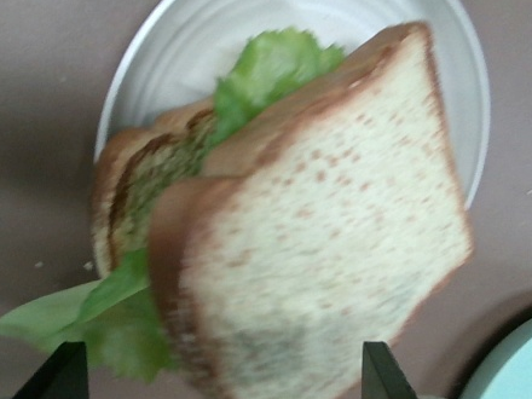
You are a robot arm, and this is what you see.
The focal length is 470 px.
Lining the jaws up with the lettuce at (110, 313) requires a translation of 1.4 inches to the left and 0.7 inches up.
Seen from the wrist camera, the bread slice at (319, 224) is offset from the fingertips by 1.2 inches to the right.
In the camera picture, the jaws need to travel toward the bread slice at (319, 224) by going up.
